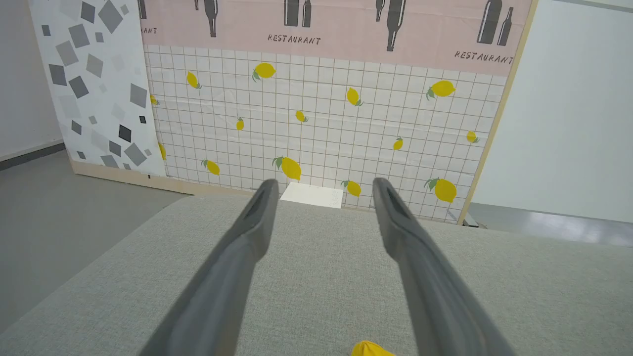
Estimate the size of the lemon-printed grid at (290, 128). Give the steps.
Actual span ≈ 123.6 cm
Endpoints: (154, 113), (482, 150)
Apparent span = sqrt((482 - 154)^2 + (150 - 113)^2) = 330 px
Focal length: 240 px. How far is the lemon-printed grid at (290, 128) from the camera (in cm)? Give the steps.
Distance = focal length * actual span / apparent span = 240 * 123.6 / 330 = 89.9 cm
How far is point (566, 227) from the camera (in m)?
1.05
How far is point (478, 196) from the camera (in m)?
1.05
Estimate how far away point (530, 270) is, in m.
0.32
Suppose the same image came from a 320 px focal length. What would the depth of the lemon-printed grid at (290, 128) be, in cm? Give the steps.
Distance = focal length * actual span / apparent span = 320 * 123.6 / 330 = 119.9 cm
